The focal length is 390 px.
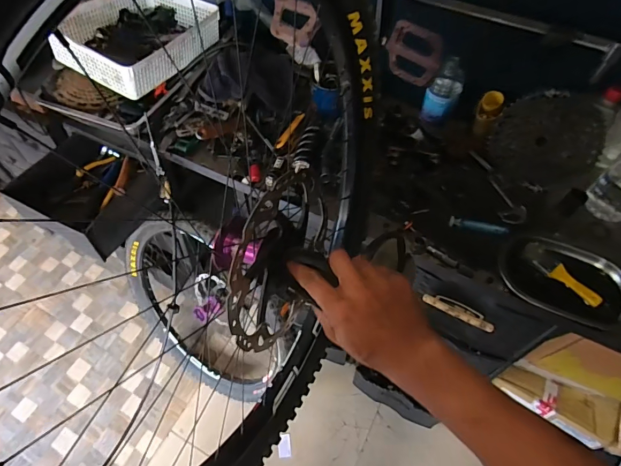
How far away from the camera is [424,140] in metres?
0.881

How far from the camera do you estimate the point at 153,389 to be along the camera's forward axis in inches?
53.48

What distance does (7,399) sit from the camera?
1.393 meters

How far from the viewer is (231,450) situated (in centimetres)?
52.0

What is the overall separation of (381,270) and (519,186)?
0.578m

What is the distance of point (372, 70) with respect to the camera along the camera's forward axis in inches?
22.60

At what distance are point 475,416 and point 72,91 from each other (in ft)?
3.193

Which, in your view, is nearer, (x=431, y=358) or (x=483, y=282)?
(x=431, y=358)

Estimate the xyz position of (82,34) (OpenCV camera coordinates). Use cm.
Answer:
(-51.5, -44.9, 87.9)

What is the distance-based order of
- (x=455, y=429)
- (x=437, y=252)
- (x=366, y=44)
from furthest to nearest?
1. (x=437, y=252)
2. (x=366, y=44)
3. (x=455, y=429)

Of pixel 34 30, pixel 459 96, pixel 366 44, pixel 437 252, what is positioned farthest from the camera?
pixel 459 96

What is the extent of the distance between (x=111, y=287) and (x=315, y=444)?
3.330 feet

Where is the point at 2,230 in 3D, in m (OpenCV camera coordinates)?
(-1.423, -0.011, 1.789)

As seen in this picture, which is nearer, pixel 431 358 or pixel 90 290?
pixel 431 358

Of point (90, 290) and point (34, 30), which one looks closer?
point (34, 30)

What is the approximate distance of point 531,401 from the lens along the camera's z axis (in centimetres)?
100.4

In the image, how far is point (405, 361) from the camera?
1.239ft

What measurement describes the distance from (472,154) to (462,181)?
7.0 cm

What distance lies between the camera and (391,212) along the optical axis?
793 millimetres

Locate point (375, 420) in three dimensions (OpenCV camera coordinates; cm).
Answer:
(21.9, 63.6, 133.4)

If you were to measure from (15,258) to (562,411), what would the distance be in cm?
211.2

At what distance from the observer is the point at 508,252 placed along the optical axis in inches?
28.47

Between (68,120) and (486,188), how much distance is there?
1.075 m
